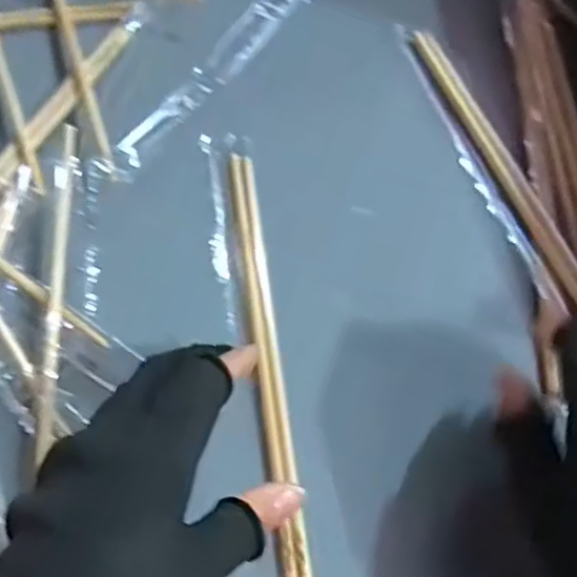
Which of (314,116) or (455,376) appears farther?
(314,116)

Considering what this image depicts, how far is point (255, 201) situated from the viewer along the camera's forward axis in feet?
1.37

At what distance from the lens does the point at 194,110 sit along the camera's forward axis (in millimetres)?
430

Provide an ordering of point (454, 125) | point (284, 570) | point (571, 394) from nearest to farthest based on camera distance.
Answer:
point (571, 394)
point (284, 570)
point (454, 125)

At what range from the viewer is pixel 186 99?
0.43 m

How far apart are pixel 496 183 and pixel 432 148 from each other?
4.2cm

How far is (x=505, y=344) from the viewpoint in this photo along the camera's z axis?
388 mm

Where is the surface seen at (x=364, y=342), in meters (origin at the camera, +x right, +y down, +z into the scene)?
(0.041, 0.029, 0.396)

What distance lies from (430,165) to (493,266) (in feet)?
0.23

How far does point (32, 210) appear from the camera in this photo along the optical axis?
403 mm

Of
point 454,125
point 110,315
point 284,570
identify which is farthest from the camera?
point 454,125

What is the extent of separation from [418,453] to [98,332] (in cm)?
17.6

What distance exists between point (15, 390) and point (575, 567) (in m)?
0.27

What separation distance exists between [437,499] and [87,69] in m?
0.31

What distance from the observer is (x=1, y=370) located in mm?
367

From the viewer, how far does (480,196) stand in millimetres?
417

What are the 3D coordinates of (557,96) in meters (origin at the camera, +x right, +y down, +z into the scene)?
(0.151, -0.108, 0.422)

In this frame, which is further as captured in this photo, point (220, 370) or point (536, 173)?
point (536, 173)

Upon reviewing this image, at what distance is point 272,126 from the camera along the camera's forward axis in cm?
43.4

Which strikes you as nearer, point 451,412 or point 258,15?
point 451,412

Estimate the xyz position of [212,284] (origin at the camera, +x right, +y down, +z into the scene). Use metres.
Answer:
(-0.041, -0.002, 0.398)

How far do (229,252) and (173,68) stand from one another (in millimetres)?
123

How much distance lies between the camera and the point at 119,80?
0.43 meters
